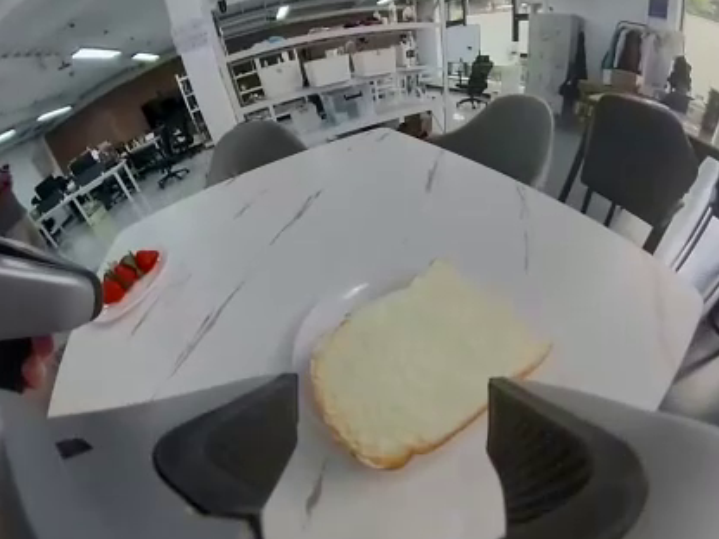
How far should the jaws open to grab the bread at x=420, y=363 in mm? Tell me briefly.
Looks like 98 millimeters.
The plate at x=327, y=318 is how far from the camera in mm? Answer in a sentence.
I'd say 205 millimeters.
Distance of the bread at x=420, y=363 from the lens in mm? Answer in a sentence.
It's 154 millimeters away.
